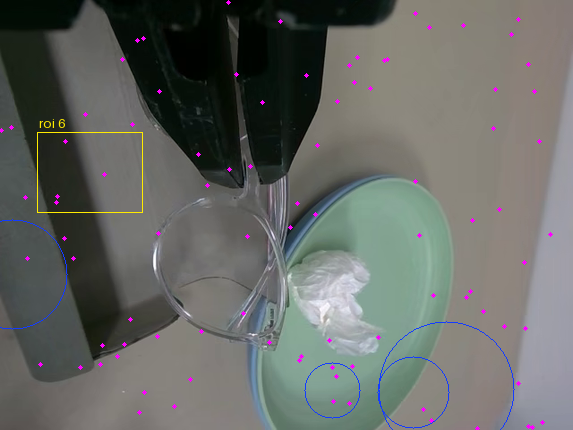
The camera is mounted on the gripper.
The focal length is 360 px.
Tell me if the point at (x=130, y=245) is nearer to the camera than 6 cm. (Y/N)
N.
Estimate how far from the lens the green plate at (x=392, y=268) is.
The depth of the green plate at (x=392, y=268) is 27.8 cm.
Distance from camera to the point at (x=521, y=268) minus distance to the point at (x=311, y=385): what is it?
Compared with the point at (x=311, y=385), the point at (x=521, y=268) is farther from the lens by 24.6 cm.
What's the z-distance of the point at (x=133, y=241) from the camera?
From the lens, the point at (x=133, y=241) is about 15.7 cm away.
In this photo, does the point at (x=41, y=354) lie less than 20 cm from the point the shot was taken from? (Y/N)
Y.
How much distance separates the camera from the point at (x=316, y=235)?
The depth of the point at (x=316, y=235) is 22.1 cm.
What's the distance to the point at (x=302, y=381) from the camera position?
The point at (x=302, y=381) is at a depth of 23.6 cm.
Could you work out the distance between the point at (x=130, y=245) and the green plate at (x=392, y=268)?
The actual distance between the point at (x=130, y=245) and the green plate at (x=392, y=268) is close to 19.8 cm.
